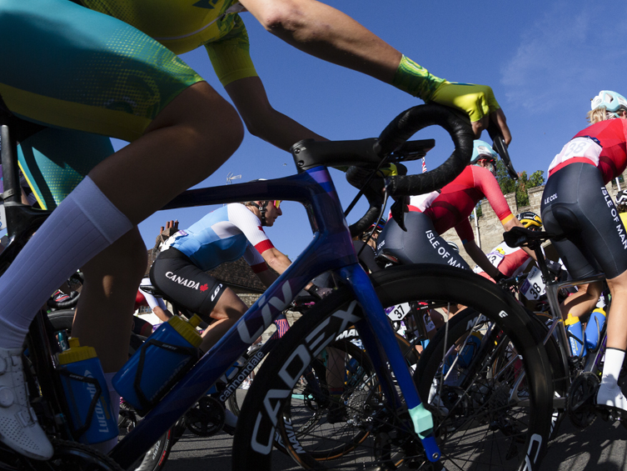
closer one? the point at x=524, y=329 / the point at x=129, y=168
The point at x=129, y=168
closer one? the point at x=385, y=418 / the white cycling sock at x=47, y=263
The white cycling sock at x=47, y=263
What's the range from the camera to the point at x=157, y=87 (m)?
Approximately 0.920 metres
What is the depth value of the water bottle at x=87, y=394 (m)?
Approximately 0.982 metres
How far back from the lens is the blue bicycle frame tube at x=279, y=298 (m)?
Approximately 1.027 metres
